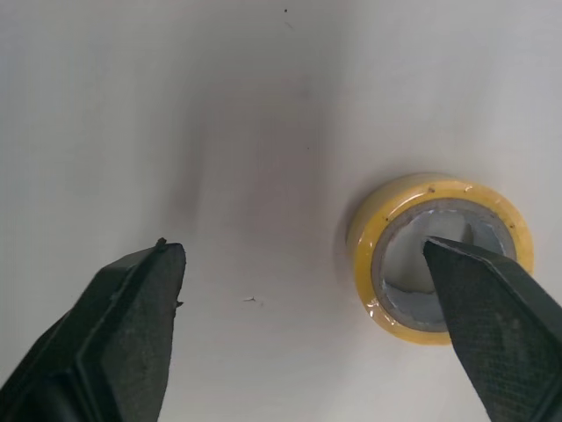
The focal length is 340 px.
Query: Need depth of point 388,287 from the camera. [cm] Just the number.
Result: 10.6
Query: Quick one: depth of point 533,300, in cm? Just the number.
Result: 6.3
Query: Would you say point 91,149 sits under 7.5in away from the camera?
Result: Yes.
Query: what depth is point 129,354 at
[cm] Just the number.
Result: 6.3
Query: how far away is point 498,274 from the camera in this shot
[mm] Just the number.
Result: 70
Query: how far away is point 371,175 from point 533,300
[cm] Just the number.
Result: 5.7
